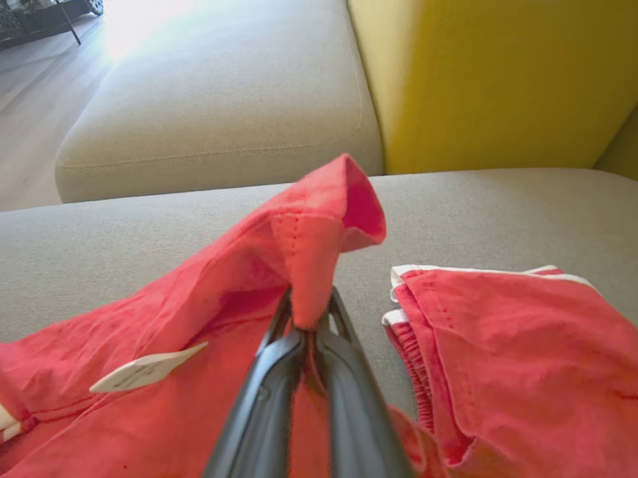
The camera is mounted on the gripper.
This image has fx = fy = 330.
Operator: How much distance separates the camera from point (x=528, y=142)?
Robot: Its depth is about 0.475 m.
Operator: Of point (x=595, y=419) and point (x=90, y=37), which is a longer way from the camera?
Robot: Point (x=90, y=37) is further away.
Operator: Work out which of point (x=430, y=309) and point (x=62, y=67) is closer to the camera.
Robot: Point (x=430, y=309) is closer to the camera.
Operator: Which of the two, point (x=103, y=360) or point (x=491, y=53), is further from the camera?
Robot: point (x=491, y=53)
